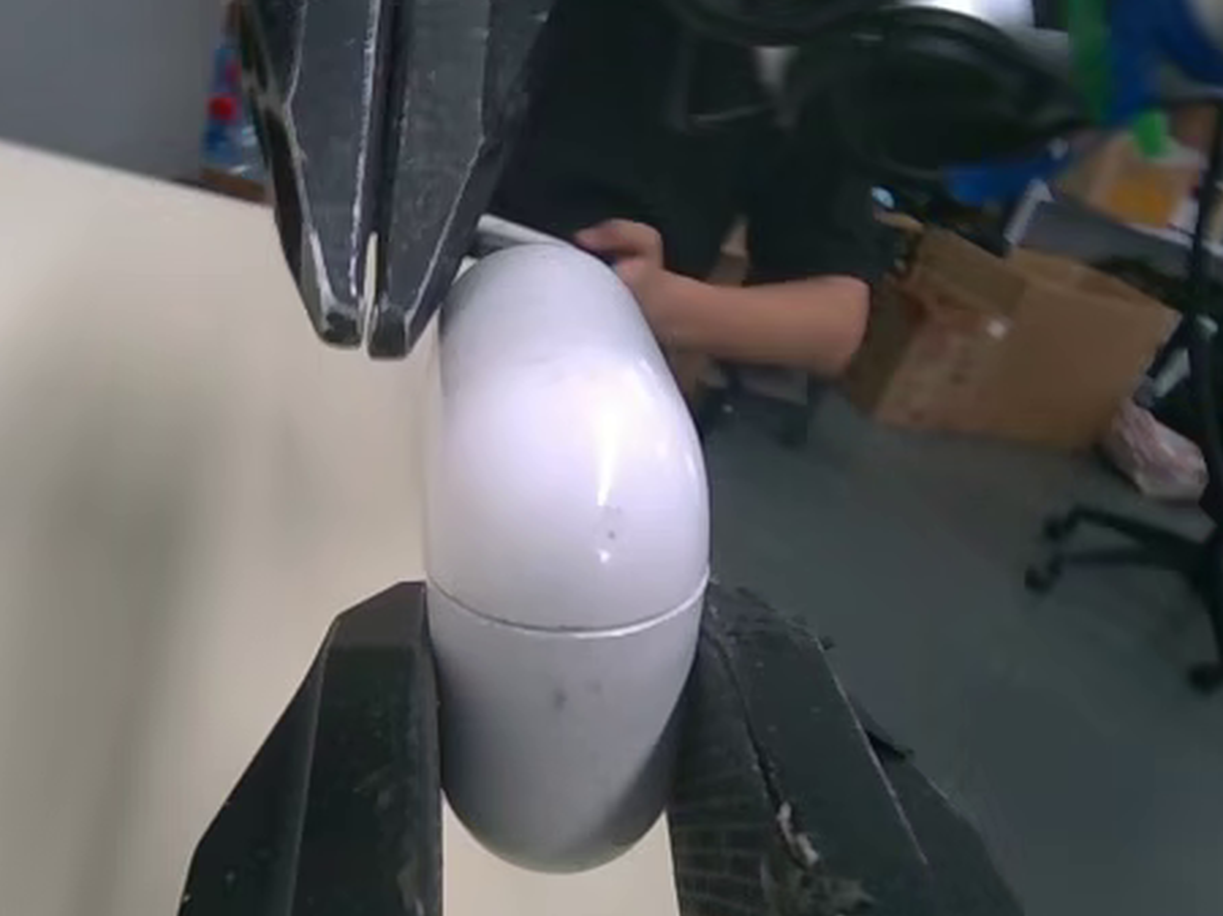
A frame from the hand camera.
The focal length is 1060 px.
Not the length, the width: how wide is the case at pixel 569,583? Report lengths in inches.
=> Roughly 0.8 inches
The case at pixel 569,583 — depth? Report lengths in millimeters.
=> Roughly 69 millimeters
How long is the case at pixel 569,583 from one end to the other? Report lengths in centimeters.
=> Roughly 4.9 centimeters
